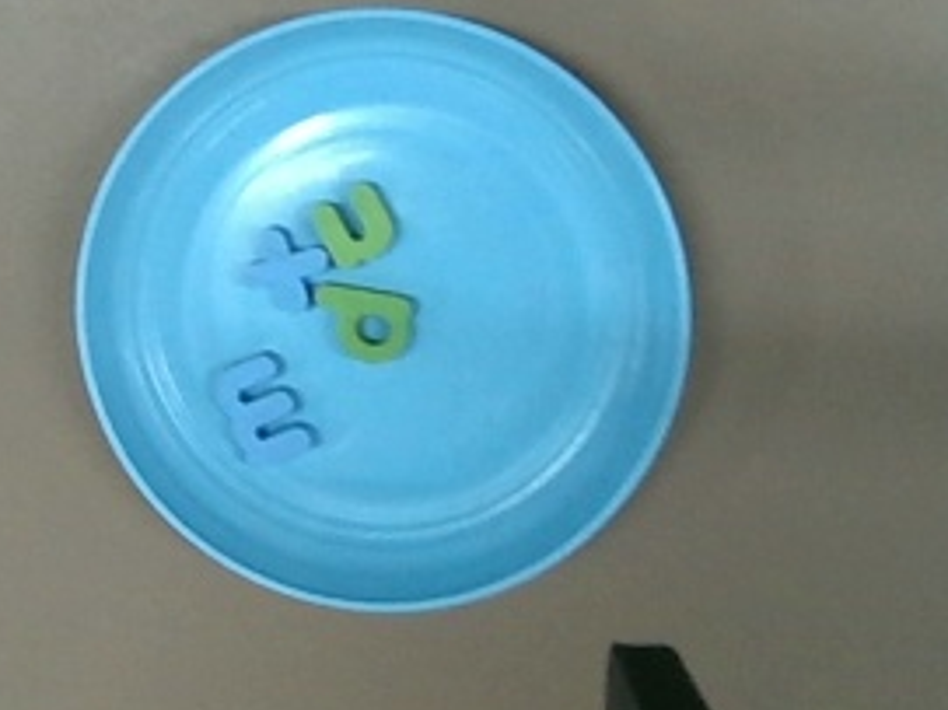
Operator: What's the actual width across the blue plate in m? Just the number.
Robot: 0.199
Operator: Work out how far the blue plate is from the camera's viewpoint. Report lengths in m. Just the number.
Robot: 0.460
